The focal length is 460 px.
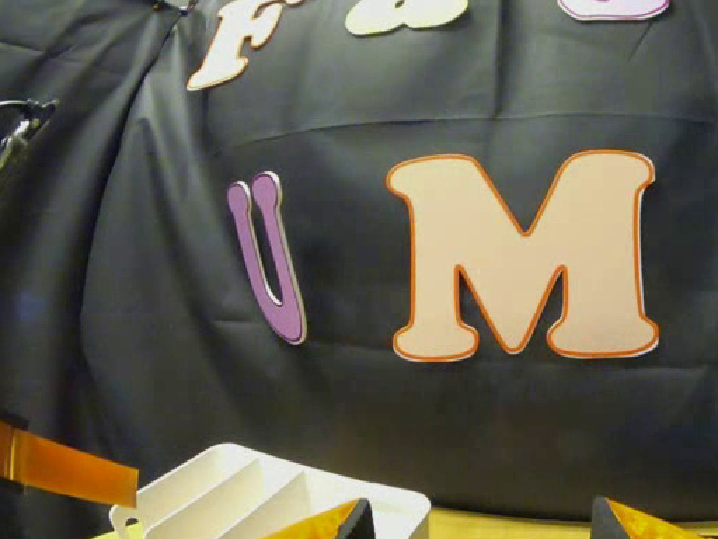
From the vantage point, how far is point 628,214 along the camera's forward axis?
1.560 feet

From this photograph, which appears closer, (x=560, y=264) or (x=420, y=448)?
(x=560, y=264)

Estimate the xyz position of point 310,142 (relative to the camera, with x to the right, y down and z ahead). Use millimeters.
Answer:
(-90, -236, 720)

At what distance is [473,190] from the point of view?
565mm

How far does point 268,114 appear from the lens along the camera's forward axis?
77.2cm

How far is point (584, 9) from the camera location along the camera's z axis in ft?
1.687

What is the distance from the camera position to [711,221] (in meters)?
0.430

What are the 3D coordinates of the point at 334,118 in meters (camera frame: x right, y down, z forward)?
(-0.053, -0.277, 0.699)

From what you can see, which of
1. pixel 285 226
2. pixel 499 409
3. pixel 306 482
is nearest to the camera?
pixel 306 482

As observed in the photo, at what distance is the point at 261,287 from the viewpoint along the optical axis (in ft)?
2.475

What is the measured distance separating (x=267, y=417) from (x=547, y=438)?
50.0 centimetres

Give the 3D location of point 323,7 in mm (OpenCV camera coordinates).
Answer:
(-115, -576, 744)

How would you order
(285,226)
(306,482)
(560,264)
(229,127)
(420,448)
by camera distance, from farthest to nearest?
(229,127) → (285,226) → (420,448) → (560,264) → (306,482)

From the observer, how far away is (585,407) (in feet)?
1.662

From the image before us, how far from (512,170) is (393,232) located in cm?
19.3

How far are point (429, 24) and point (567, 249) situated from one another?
47.8 cm

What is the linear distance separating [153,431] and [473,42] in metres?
1.042

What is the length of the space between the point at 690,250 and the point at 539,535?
1.699 feet

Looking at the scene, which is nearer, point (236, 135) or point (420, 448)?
point (420, 448)

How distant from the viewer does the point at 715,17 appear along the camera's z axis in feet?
1.370

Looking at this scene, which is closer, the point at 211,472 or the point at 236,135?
the point at 211,472

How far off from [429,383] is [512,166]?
363 millimetres

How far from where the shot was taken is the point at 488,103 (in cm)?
57.3
